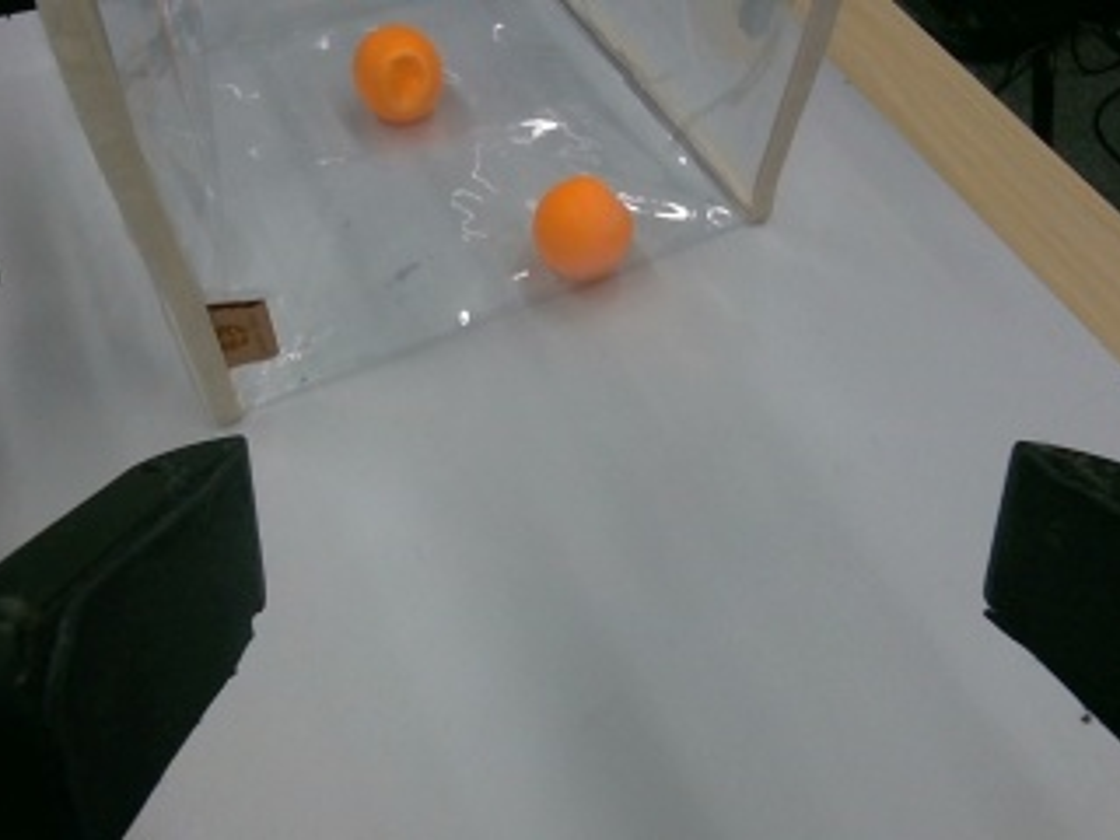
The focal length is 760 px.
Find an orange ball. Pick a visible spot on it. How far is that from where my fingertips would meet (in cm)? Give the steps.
Where the fingertips would meet: at (618, 463), depth ≈ 11.2 cm
Orange ball: at (582, 218), depth ≈ 29.6 cm
Ahead = object depth - fingertip depth = 29.6 - 11.2 = 18.4 cm
Right of the fingertips ≈ 0.1 cm
Down from the fingertips ≈ -8.4 cm
Total distance = sqrt(ahead^2 + right^2 + down^2) = sqrt(18.4^2 + 0.1^2 + (-8.4)^2) = 20.2 cm
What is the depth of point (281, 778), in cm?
22.8
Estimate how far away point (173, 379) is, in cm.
28.7
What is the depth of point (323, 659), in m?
0.24
